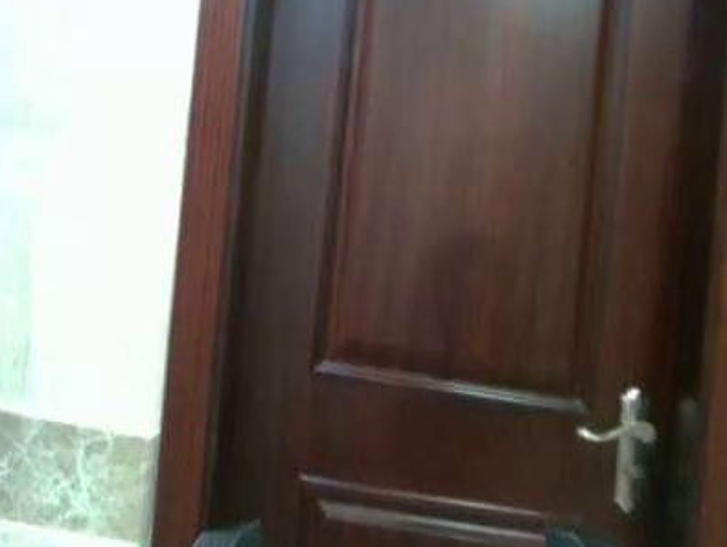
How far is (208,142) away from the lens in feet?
2.803

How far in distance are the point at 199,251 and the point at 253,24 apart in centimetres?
26.1

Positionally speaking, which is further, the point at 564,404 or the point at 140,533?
the point at 564,404

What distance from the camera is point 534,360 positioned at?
94.8 cm

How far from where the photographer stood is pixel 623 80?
38.90 inches

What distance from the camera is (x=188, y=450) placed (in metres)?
0.821

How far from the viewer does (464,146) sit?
97.3 centimetres

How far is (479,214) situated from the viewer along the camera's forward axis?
96.4cm

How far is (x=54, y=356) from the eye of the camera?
84.7cm

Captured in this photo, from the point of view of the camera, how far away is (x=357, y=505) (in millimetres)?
926

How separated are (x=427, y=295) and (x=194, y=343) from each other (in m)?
0.362

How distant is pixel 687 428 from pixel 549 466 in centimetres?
20.7

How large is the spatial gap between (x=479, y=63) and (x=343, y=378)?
439 mm

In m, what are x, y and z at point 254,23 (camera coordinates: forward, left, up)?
(0.900, 0.159, 0.273)

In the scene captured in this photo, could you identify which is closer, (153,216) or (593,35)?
(153,216)

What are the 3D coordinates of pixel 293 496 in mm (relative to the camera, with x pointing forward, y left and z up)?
(925, 111, -263)

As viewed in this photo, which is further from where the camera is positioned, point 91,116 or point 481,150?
point 481,150

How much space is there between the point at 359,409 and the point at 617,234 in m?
0.468

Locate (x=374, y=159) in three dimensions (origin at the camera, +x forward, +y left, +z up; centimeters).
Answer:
(96.7, -1.7, 13.5)

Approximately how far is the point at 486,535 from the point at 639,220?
1.494 ft

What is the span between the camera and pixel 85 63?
0.887 meters
